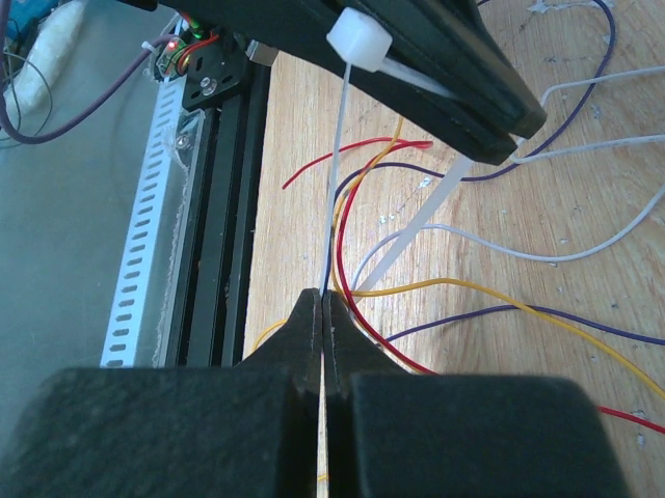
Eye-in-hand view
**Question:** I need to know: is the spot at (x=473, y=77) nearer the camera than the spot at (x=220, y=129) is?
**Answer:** Yes

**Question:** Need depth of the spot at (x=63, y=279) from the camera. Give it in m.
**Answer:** 0.366 m

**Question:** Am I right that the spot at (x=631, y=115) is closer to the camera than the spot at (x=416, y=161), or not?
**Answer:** Yes

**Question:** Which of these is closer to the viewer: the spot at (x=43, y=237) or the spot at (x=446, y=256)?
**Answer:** The spot at (x=446, y=256)

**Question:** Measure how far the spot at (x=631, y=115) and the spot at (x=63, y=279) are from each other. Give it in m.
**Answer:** 0.429 m

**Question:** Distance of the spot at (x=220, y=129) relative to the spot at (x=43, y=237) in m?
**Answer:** 0.245 m

